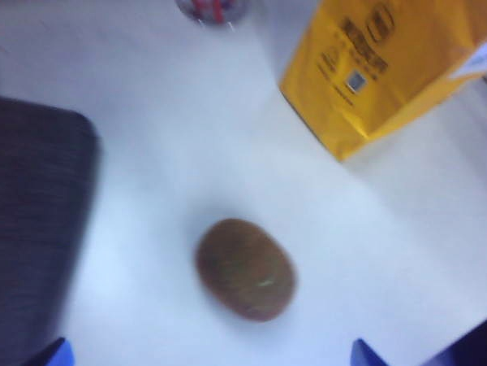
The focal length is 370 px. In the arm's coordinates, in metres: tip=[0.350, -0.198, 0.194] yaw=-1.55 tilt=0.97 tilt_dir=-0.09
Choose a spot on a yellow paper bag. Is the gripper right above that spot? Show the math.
Yellow paper bag: pixel (374, 63)
Spot straight below the gripper: (186, 363)
Error right in the image ≈ 0.100 m
Error up in the image ≈ 0.178 m
Image right, in the arm's axes = (cos(yaw), sin(yaw)) = (cos(-1.55), sin(-1.55)) = (0.021, -1.000)
Image up, in the arm's axes = (-sin(yaw), cos(yaw)) = (1.000, 0.021)
Move = error right · image right + error up · image up = 0.100 · (0.021, -1.000) + 0.178 · (1.000, 0.021) = (0.180, -0.096) m
Target = tip + move = (0.350, -0.198) + (0.180, -0.096) = (0.530, -0.294) m
Length of the move = √(0.180² + (-0.096)²) = 0.204 m
Lined up (within 0.02 m)? 0.204 ≥ 0.02, so no
